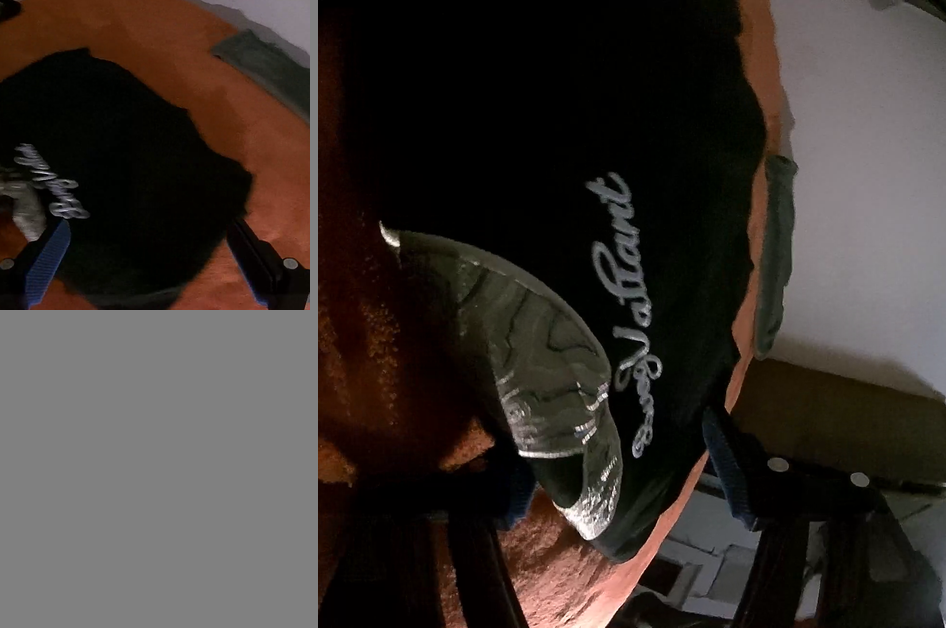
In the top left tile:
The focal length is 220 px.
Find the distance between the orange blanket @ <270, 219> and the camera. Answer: roughly 32.7 cm
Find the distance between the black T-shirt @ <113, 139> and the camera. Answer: roughly 34.9 cm
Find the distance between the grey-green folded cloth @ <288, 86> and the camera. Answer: roughly 54.0 cm
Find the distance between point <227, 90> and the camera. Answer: roughly 49.9 cm
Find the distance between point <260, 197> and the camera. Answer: roughly 34.8 cm
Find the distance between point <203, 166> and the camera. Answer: roughly 35.9 cm
